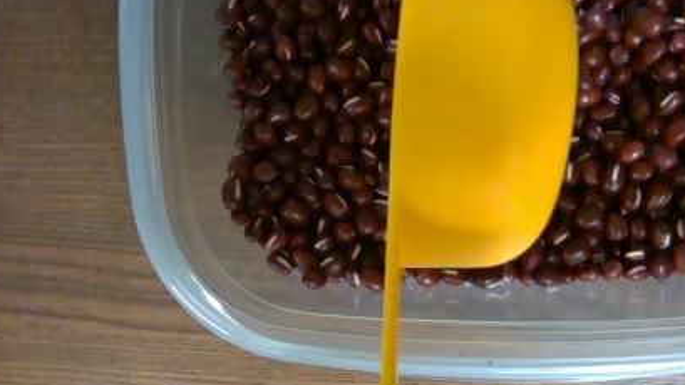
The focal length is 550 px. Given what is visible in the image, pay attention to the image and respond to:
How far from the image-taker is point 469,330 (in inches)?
4.71

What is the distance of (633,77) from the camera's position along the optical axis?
0.467 feet

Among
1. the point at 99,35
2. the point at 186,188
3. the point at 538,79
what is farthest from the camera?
the point at 99,35

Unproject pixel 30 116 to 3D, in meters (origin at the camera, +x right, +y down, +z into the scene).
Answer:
(-0.117, -0.028, 0.220)

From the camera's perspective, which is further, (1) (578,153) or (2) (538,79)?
(1) (578,153)

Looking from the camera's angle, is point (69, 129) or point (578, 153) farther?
point (69, 129)

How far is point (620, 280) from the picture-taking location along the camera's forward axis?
14.0 centimetres

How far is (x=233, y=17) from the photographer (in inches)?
5.62

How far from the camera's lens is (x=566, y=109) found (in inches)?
3.72

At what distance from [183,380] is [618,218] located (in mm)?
165

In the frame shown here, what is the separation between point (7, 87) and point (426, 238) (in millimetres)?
195

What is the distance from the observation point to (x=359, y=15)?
0.467 feet

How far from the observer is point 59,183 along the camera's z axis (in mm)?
218

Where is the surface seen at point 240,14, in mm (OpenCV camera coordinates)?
(-25, -45, 143)

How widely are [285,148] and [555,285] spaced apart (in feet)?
0.265

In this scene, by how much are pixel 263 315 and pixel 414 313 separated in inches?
1.72

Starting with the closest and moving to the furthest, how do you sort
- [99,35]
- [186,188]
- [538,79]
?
[538,79]
[186,188]
[99,35]

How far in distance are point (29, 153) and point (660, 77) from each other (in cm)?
21.9

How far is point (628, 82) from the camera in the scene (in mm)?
144

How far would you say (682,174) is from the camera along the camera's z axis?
131 mm

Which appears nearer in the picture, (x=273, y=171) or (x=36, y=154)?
(x=273, y=171)

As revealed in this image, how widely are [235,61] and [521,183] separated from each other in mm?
84

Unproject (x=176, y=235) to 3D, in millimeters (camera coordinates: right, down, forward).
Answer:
(-37, 10, 128)
